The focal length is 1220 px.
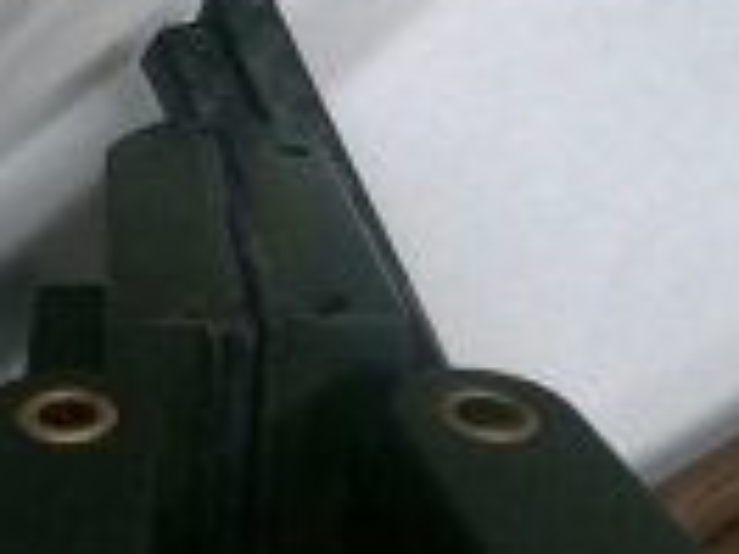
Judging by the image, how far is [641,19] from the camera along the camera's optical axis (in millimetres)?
148

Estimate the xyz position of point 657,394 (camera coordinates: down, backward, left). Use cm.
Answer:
(1.1, -13.4, -2.8)

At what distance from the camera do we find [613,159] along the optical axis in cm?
14.1

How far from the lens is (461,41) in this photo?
14.0 cm

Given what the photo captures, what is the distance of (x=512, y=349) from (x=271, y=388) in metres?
0.056

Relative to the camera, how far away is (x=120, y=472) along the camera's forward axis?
65mm

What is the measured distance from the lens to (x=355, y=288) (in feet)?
0.269

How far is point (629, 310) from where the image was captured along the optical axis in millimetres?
136

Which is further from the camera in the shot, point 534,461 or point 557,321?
point 557,321

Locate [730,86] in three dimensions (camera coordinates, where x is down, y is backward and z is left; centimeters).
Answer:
(-2.2, -14.9, -4.0)

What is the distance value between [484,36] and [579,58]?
1.1 centimetres

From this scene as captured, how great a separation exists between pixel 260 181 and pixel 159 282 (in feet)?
0.052

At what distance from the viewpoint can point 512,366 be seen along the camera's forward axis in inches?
5.11

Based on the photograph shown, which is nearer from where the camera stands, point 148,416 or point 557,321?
point 148,416

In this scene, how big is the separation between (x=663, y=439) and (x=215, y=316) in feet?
0.225

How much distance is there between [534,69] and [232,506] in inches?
3.06

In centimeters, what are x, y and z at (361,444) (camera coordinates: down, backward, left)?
(1.0, -7.7, 0.1)

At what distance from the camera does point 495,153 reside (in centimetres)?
13.7

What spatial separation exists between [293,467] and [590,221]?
0.219ft

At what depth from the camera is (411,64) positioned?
0.137 meters
